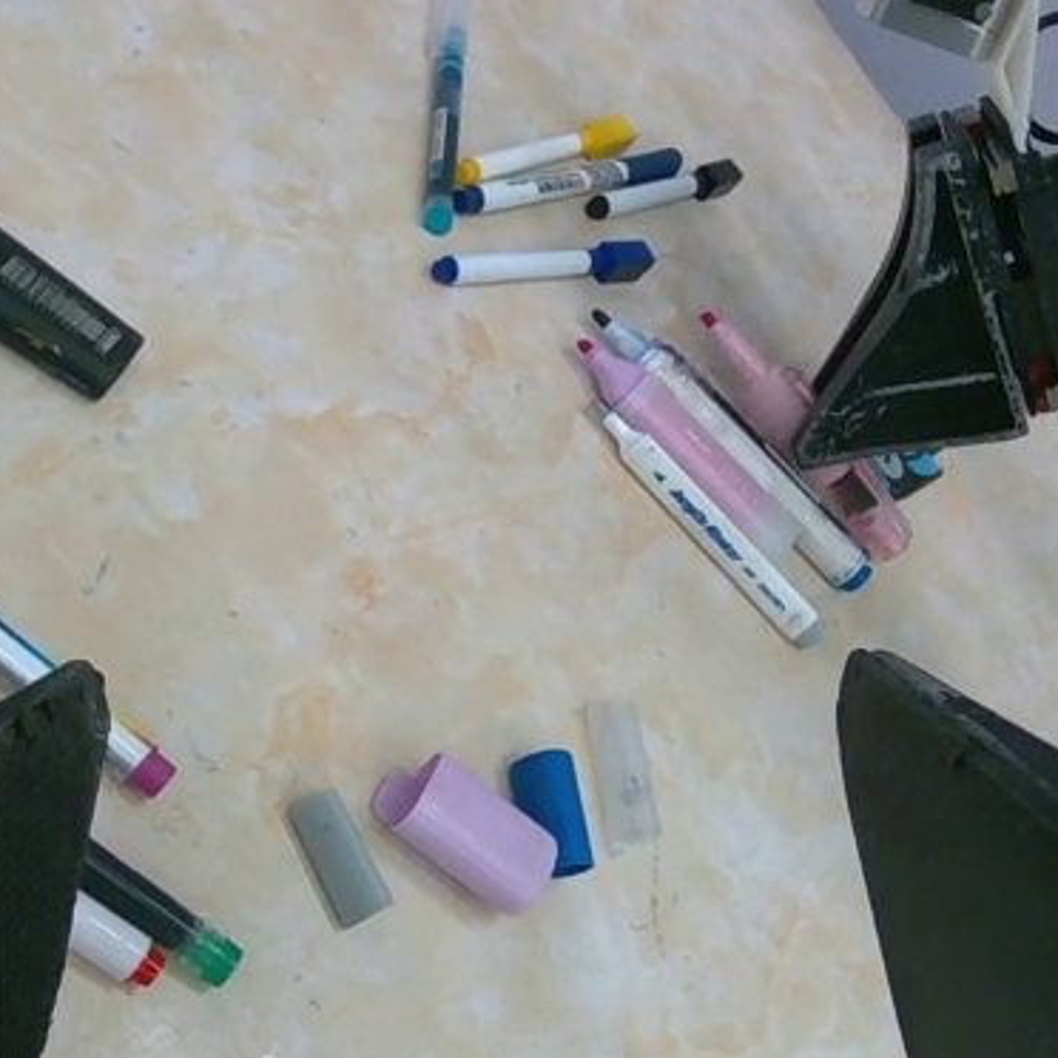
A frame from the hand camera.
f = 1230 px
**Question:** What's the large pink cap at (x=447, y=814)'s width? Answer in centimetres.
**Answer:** About 2.2 cm across.

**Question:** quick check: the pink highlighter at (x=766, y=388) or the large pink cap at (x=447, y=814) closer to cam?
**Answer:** Looks like the large pink cap.

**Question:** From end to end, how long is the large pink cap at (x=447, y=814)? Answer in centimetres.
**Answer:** It measures roughly 4.6 cm.

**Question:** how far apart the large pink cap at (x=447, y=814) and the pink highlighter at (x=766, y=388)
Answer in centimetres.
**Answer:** Straight line: 24.6 cm.

